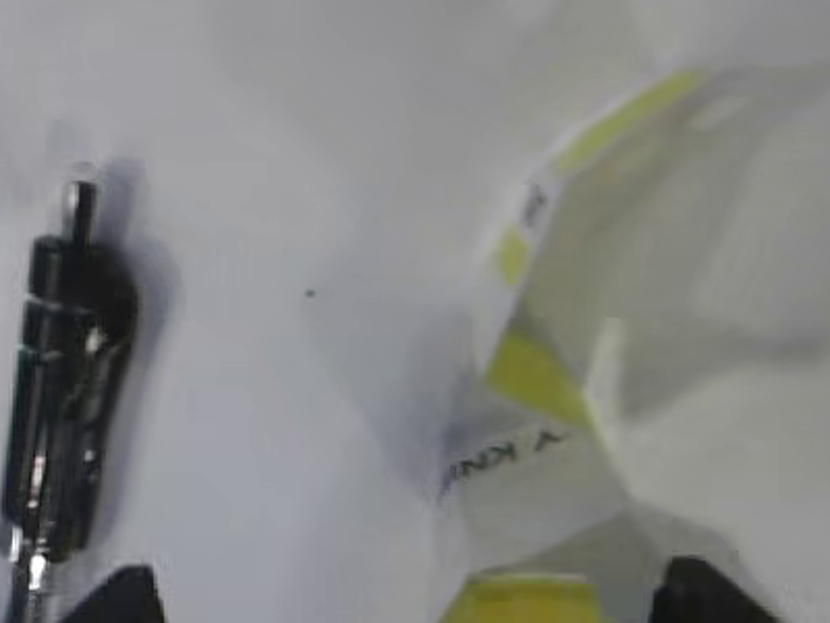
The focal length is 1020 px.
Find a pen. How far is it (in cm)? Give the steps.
Position in the image: (81, 304)
Endpoints: (11, 426), (104, 438)
Size in pixels = √((104 - 11)² + (438 - 426)²) = 94 px
Physical size ≈ 1.3 cm
Depth = focal length · physical size / size in pixels = 1020 · 1.3 / 94 = 14.1 cm
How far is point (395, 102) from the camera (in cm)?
14.6
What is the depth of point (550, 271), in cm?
15.3
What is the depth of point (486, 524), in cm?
16.4
